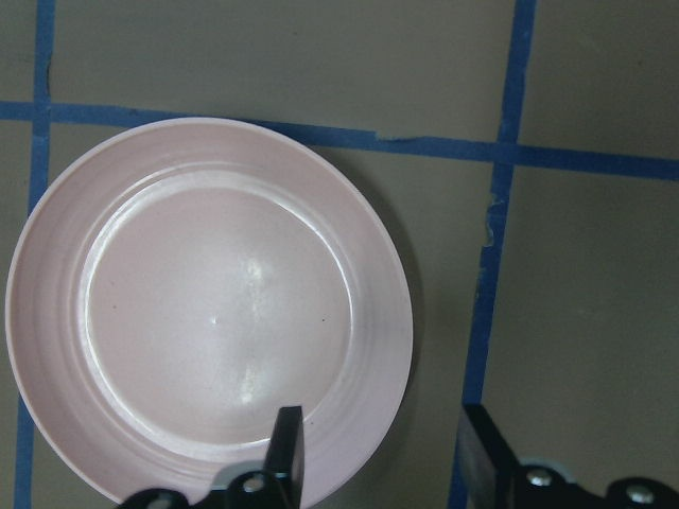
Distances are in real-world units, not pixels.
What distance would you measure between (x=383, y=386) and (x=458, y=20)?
183 millimetres

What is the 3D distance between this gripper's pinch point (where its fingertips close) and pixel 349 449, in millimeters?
95

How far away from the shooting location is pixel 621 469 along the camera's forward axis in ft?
0.82

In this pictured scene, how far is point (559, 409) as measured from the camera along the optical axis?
0.25 m

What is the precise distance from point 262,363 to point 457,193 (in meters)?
0.13

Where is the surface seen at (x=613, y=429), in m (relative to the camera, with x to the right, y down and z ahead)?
(0.138, 0.089, 0.250)

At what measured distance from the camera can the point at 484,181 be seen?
0.801 ft

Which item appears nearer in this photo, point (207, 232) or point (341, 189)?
point (341, 189)

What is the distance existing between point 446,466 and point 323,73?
213 mm

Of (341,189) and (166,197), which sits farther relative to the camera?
(166,197)

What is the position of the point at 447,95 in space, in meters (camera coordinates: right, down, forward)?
(0.051, -0.079, 0.242)

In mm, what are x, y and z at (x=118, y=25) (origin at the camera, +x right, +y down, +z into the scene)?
(-115, -119, 252)

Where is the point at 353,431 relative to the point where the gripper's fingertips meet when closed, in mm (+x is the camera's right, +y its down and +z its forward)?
(-7, 30, 87)

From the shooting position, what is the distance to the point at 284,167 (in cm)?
23.7

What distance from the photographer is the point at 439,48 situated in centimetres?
24.0

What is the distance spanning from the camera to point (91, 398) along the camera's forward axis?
26.1cm

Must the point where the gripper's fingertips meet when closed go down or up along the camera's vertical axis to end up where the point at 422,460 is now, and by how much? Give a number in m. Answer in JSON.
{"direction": "down", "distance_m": 0.051}

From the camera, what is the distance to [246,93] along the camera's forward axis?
25.1 centimetres

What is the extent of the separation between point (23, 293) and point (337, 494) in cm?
19.5

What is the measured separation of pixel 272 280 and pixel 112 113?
121mm

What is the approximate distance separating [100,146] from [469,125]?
0.18 metres

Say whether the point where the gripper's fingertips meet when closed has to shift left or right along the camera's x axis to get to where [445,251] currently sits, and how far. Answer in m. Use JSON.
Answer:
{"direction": "right", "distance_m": 0.040}

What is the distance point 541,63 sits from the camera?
0.777ft

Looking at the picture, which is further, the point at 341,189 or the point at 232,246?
the point at 232,246

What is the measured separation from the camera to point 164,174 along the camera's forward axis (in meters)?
0.25
